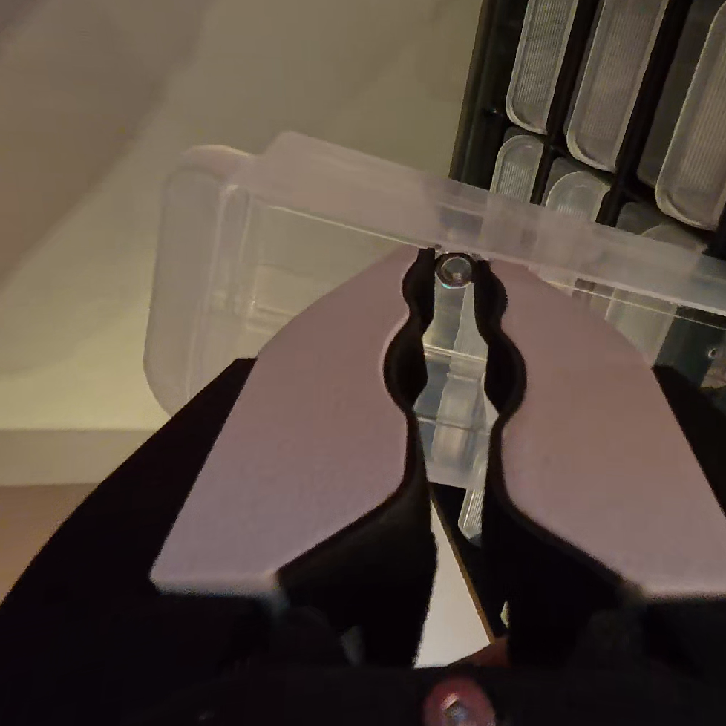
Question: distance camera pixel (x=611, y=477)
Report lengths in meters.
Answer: 0.073 meters.

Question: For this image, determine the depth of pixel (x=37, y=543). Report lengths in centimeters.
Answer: 35.8 centimeters.

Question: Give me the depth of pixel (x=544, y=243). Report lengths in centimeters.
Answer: 12.4 centimeters.

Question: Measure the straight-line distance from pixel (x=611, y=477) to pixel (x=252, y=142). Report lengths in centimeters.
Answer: 22.5 centimeters.

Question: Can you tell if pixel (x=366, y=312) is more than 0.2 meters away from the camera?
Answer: No.

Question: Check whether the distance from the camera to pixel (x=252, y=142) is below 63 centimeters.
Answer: Yes.

